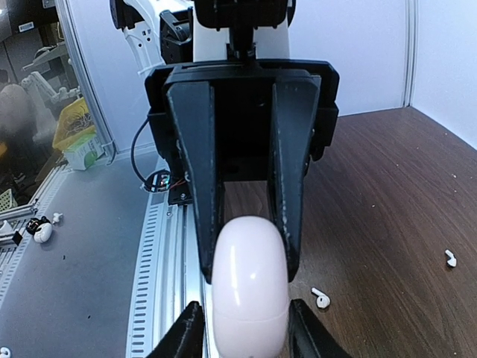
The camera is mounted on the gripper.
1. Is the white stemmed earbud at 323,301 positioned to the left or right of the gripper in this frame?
right
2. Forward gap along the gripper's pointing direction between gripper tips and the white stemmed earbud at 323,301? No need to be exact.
13 centimetres
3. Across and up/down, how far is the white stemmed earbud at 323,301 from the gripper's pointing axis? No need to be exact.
right: 10 centimetres; down: 17 centimetres
